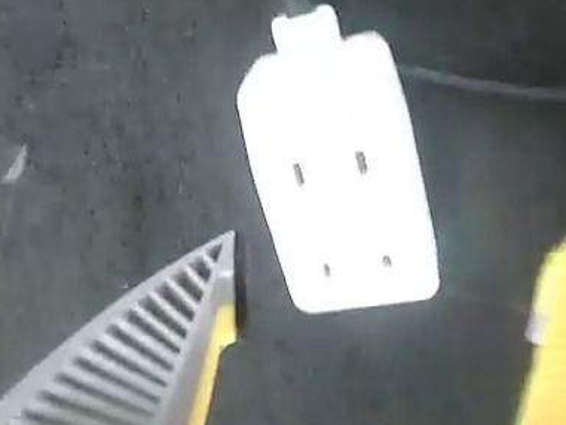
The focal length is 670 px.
Prompt: What's the depth to the point at column 180, row 40?
a. 28.3 cm b. 19.0 cm c. 12.8 cm
Response: c.

Prompt: Compute the depth difference, the point at column 495, row 372 minus the point at column 314, row 296.
a. 2.1 cm b. 4.5 cm
Response: b.

Prompt: From the camera's point of view, is the point at column 296, row 46 or the point at column 430, row 391 farther away?
a. the point at column 430, row 391 b. the point at column 296, row 46
Response: a.

Prompt: Length of the straight line joining the point at column 110, row 360 and the point at column 495, row 372?
a. 10.1 cm b. 5.0 cm
Response: a.

Prompt: Report the depth value at the point at column 361, row 112.
a. 6.9 cm b. 10.7 cm c. 2.8 cm d. 4.4 cm
Response: b.

